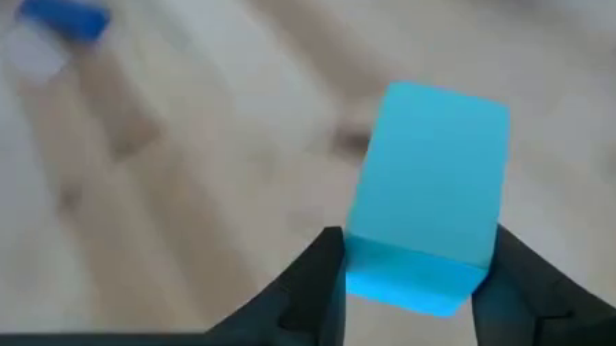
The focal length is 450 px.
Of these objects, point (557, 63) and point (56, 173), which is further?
point (56, 173)

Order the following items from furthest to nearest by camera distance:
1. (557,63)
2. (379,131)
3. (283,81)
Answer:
(283,81) > (557,63) > (379,131)

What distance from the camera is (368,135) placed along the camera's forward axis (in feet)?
0.872

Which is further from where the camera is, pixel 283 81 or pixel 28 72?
pixel 28 72

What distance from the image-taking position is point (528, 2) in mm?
273

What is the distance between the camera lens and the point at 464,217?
0.092 metres

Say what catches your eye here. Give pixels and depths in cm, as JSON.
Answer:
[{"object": "light cyan block", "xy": [430, 195], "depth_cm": 9.5}]

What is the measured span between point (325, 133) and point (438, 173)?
0.591 ft

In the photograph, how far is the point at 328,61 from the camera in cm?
29.9

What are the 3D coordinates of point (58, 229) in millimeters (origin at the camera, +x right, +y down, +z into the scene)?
(-162, 37, 303)

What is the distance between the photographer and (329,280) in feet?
0.252

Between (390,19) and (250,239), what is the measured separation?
17.4cm

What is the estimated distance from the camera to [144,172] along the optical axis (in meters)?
0.303

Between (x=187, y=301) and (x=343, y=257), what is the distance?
0.184 metres

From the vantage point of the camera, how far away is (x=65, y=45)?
0.383 meters

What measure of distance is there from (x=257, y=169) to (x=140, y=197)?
80mm

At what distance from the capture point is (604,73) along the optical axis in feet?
0.781

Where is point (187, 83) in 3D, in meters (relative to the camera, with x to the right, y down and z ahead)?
(-0.086, -0.065, 0.327)
